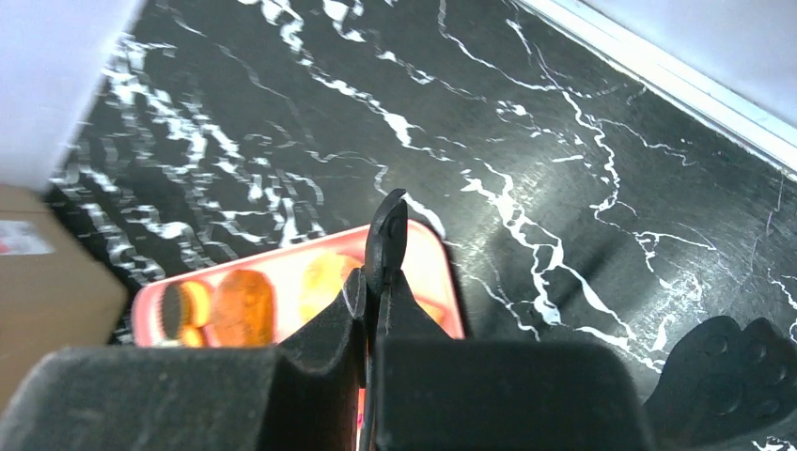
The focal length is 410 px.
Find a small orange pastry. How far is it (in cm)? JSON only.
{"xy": [242, 309], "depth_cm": 32.0}
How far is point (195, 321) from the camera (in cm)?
35.4
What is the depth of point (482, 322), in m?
0.277
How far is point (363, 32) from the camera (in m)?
0.308
